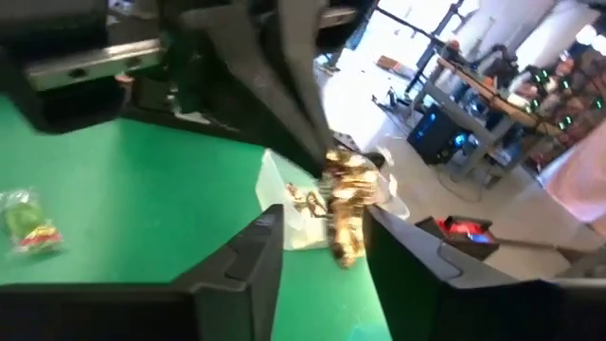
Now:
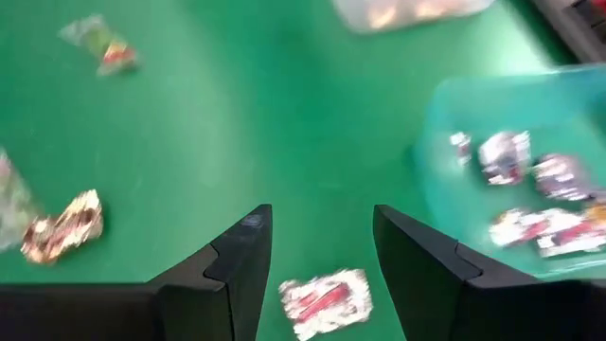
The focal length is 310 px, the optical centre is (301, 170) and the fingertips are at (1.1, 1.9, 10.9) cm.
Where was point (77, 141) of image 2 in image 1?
out of view
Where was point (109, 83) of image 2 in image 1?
[18, 265]
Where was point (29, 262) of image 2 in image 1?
out of view
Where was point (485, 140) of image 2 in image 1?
out of view
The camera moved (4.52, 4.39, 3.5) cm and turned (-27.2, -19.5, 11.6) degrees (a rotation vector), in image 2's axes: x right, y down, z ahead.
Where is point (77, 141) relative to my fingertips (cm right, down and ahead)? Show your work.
Same point in image 1: out of view, so can't triangulate
Depth by eye ≈ 23.4 cm
Right of the camera ≈ -17.2 cm
Down from the camera ≈ -2.2 cm
Offset = (right, down, depth) - fingertips = (-17.2, -2.2, 23.4) - (1.1, 1.9, 10.9) = (-18.3, -4.1, 12.5) cm
Between the fingers? no
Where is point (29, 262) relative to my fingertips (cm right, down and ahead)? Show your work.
Same point in image 1: out of view, so can't triangulate
Depth by eye ≈ 19.5 cm
Right of the camera ≈ -17.3 cm
Down from the camera ≈ 5.9 cm
Offset = (right, down, depth) - fingertips = (-17.3, 5.9, 19.5) - (1.1, 1.9, 10.9) = (-18.4, 4.0, 8.6) cm
Between the fingers? no
